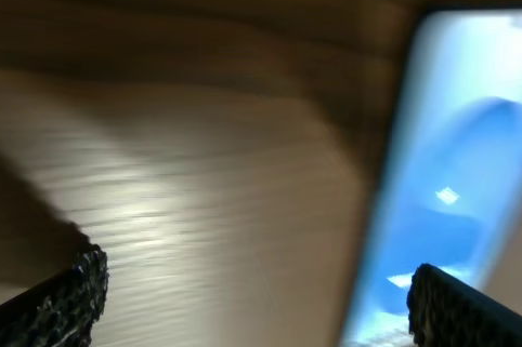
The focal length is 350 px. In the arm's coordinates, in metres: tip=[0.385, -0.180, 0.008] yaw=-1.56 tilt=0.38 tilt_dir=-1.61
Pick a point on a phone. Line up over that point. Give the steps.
Phone: at (503, 62)
Where the gripper would land: (232, 246)
Gap right in the picture ≈ 0.082 m
Gap up in the picture ≈ 0.054 m
Picture right, in the arm's axes = (cos(yaw), sin(yaw)) = (cos(-1.56), sin(-1.56)) = (0.011, -1.000)
Picture up, in the arm's axes = (-sin(yaw), cos(yaw)) = (1.000, 0.011)
Move = gap right · picture right + gap up · picture up = 0.082 · (0.011, -1.000) + 0.054 · (1.000, 0.011) = (0.055, -0.081) m
New position = tip + move = (0.385, -0.180) + (0.055, -0.081) = (0.440, -0.261) m
Length of the move = √(0.055² + (-0.081)²) = 0.098 m
Already lined up (within 0.02 m)? 0.098 ≥ 0.02, so no
